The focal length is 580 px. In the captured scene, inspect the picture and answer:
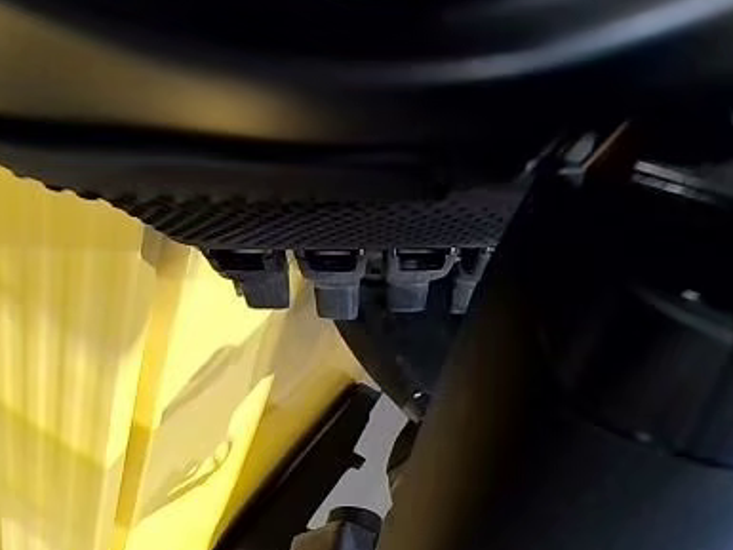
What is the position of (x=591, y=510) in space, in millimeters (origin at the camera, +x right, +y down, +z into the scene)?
(25, 26, 61)

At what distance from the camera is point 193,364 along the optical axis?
19.7 cm

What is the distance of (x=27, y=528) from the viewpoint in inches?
9.11

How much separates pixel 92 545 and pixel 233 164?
0.218 metres

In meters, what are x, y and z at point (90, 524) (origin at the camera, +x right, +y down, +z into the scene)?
(-0.107, 0.097, 0.215)

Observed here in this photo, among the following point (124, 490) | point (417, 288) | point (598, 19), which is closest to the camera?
point (598, 19)

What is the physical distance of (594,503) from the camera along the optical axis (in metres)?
0.061

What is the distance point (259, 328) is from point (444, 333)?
2.89 inches

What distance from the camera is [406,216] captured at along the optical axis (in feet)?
0.267

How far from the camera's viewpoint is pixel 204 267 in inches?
6.70

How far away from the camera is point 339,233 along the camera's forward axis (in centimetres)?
9.2

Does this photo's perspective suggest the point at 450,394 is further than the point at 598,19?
Yes

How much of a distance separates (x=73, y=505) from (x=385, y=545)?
0.179 meters

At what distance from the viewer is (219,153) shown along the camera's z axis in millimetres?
69

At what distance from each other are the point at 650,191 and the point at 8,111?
0.237 feet

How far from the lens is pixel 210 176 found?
0.072 m

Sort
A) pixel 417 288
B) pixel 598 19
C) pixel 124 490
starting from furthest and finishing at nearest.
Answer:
pixel 124 490
pixel 417 288
pixel 598 19

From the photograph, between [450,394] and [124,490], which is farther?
[124,490]

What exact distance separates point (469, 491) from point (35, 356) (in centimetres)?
16.4

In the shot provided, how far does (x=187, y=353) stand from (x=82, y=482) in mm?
69

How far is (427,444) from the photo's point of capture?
7.6 cm

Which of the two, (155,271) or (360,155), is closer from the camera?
(360,155)

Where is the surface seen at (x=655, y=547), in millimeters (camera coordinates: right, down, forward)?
(32, 30, 59)
